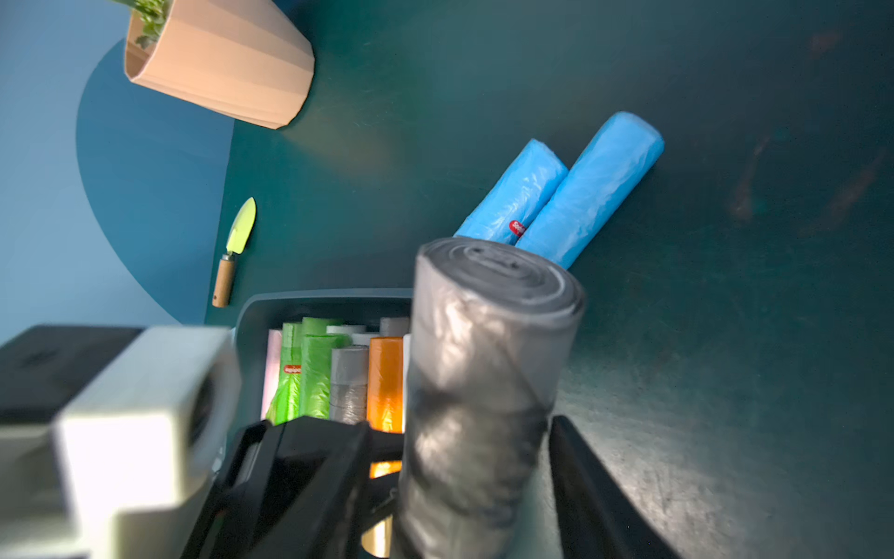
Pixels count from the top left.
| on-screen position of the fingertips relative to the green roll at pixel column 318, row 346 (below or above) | below |
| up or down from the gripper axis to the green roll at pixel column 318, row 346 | down |
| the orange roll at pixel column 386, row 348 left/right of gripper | left |
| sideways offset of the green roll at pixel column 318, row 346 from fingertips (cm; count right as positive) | -12.9 |
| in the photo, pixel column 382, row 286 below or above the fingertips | above |
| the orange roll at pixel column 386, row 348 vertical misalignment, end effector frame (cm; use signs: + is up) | -8.5 |
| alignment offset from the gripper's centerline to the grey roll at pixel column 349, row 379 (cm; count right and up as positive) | (-9.1, -11.8) |
